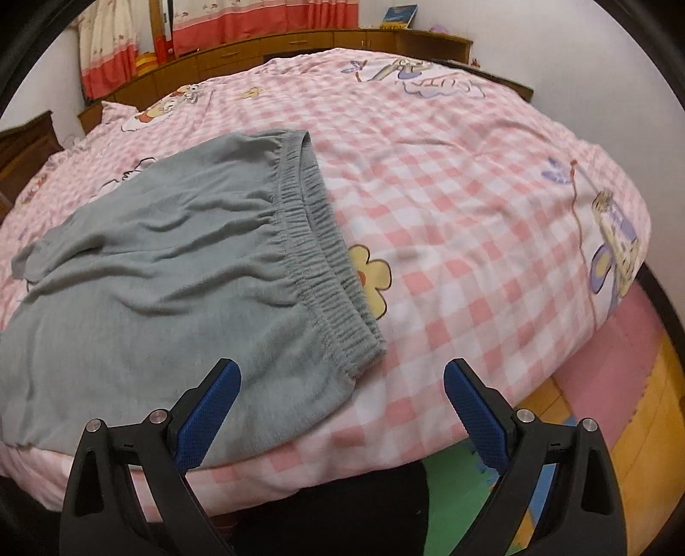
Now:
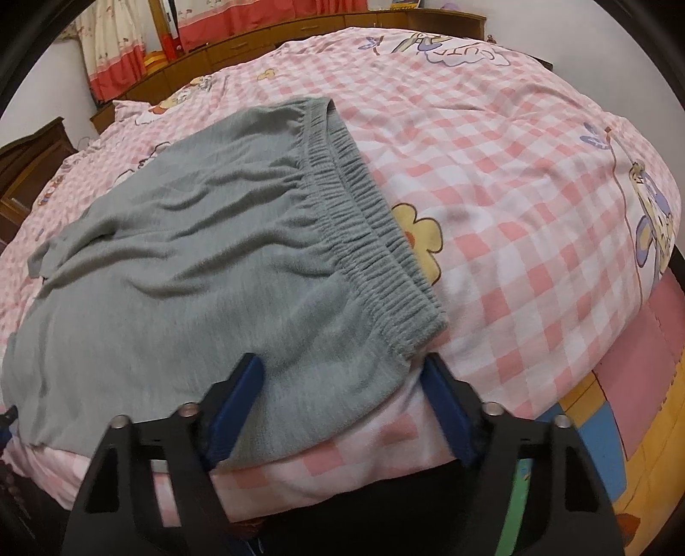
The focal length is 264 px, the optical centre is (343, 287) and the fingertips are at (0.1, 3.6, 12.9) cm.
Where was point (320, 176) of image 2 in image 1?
[289, 213]
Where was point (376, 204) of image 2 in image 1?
[335, 245]
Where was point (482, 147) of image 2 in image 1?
[442, 185]
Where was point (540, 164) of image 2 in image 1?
[494, 202]
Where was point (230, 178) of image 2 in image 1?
[210, 206]
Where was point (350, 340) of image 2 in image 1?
[307, 361]
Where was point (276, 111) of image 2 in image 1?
[256, 141]
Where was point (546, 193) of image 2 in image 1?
[496, 231]
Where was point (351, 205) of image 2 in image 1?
[314, 244]
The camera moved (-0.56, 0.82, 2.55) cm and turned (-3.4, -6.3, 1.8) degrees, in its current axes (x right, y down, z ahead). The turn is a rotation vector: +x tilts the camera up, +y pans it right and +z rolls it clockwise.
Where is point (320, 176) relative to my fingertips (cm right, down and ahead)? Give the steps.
In image 1: (289, 213)
Lens distortion: too large to triangulate
Estimated depth ≈ 16.3 cm
Right of the camera ≈ -1.5 cm
Down from the camera ≈ -7.3 cm
Offset = (right, down, depth) - fingertips = (-1.5, -7.3, 16.3) - (0.1, 3.6, 12.9) = (-1.6, -10.9, 3.4) cm
Between the fingers? no
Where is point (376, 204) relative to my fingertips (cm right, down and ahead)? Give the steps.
In image 1: (335, 245)
Lens distortion: too large to triangulate
Estimated depth ≈ 13.8 cm
Right of the camera ≈ 1.8 cm
Down from the camera ≈ -4.5 cm
Offset = (right, down, depth) - fingertips = (1.8, -4.5, 13.8) - (0.1, 3.6, 12.9) = (1.7, -8.1, 0.9) cm
Between the fingers? no
